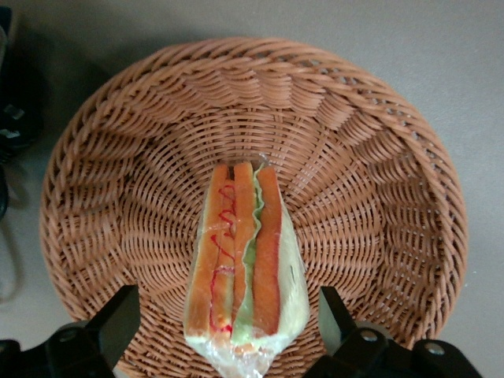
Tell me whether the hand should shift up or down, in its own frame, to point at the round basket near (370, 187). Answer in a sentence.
In the end effector's frame, the vertical direction toward the round basket near (370, 187) is up.
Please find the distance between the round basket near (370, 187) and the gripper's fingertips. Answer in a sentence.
The gap between the jaw tips and the round basket near (370, 187) is about 13 cm.
